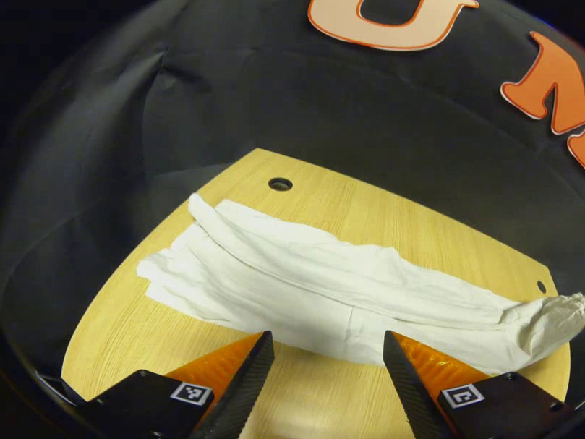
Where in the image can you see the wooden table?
[330,423]

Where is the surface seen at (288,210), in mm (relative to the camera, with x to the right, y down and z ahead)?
(-9, -22, 473)

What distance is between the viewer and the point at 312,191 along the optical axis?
536mm

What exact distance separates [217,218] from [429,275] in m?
0.396

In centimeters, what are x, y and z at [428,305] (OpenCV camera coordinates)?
(22.0, 15.9, 30.7)

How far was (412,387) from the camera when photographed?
64mm

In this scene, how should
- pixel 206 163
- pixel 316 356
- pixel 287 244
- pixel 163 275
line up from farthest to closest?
pixel 206 163, pixel 287 244, pixel 163 275, pixel 316 356

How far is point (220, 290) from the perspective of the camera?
300mm

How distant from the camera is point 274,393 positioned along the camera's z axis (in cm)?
19.7

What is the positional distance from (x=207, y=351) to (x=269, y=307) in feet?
0.361

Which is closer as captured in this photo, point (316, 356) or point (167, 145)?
point (316, 356)

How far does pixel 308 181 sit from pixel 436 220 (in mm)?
356

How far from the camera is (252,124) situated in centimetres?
57.3

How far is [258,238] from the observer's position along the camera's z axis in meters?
0.388

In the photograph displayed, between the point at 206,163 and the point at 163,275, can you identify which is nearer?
the point at 163,275

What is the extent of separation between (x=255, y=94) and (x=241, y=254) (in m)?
0.429

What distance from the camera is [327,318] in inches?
11.21

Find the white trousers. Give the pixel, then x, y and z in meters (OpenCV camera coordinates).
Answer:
(330,286), at (0.055, 0.113, 0.328)

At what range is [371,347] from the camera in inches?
9.83
